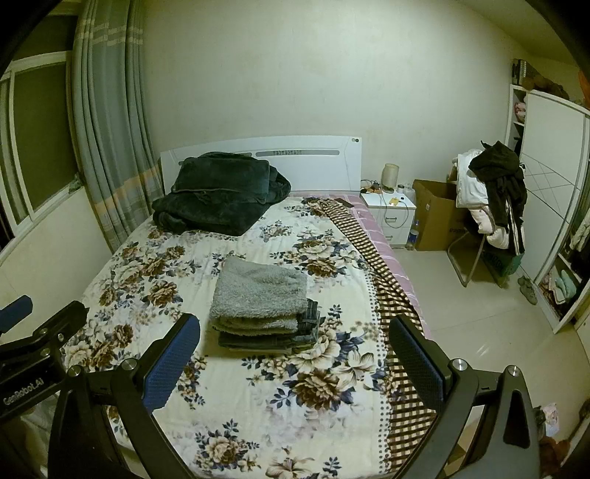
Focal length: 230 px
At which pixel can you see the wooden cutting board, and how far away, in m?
I can't tell, because I don't see any wooden cutting board.
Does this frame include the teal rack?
No.
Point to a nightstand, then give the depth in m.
(392,214), 1.7 metres
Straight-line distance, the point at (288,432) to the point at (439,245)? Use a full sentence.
Going straight from the point at (288,432) to the point at (439,245) covers 2.0 metres.
